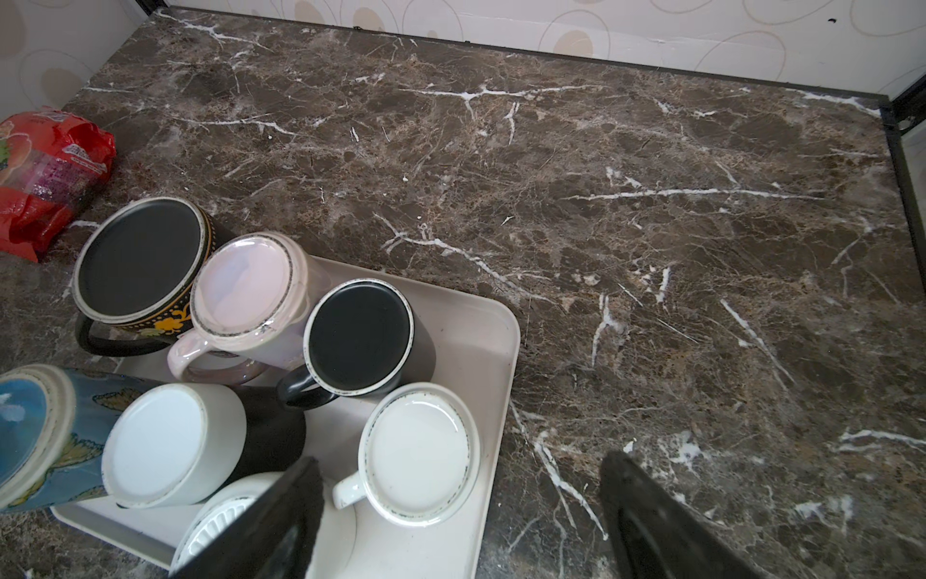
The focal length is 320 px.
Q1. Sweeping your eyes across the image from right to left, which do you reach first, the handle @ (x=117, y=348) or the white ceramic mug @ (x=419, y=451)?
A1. the white ceramic mug

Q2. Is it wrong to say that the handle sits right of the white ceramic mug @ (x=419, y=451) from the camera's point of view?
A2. yes

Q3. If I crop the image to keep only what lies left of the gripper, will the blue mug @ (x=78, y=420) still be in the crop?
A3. yes

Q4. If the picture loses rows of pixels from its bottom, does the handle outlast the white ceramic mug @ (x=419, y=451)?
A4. yes

